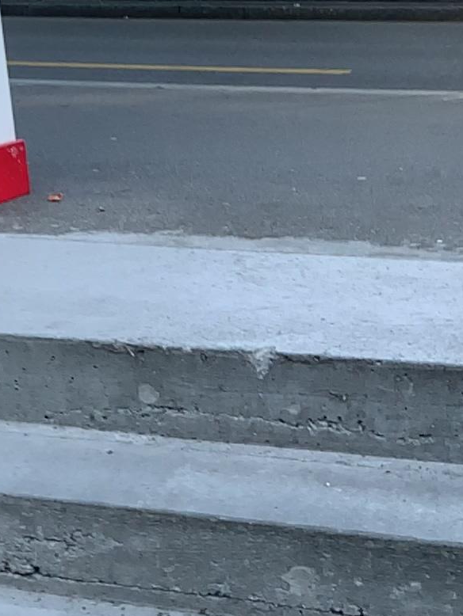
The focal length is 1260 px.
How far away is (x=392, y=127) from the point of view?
4.23m

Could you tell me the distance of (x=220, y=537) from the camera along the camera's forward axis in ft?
6.17

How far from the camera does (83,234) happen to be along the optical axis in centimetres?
281

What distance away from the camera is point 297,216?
9.80 ft

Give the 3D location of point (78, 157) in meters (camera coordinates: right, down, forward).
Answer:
(-0.45, -0.45, 3.84)

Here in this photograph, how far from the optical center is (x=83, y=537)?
77.1 inches

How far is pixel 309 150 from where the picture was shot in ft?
12.5

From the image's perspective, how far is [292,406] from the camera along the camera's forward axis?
2070mm

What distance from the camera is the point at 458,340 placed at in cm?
205

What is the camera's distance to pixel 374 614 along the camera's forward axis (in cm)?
178

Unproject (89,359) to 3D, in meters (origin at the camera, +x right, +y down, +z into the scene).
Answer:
(-0.25, 0.09, 2.21)
